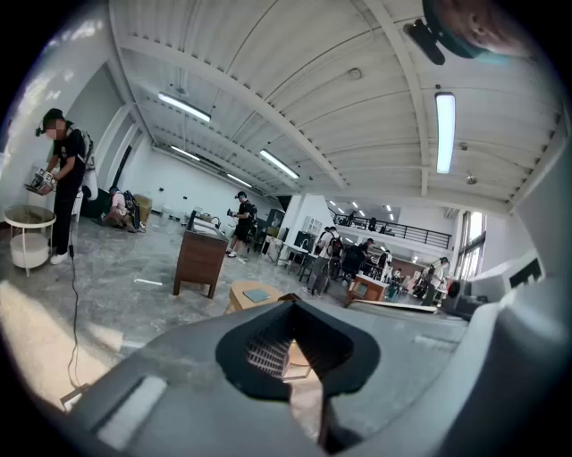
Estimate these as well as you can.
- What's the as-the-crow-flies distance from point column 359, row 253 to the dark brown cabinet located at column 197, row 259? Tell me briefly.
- They're about 3.78 metres apart.
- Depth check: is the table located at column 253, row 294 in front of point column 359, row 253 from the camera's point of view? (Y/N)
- Y.
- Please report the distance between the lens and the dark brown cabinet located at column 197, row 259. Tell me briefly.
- Around 1.21 metres.
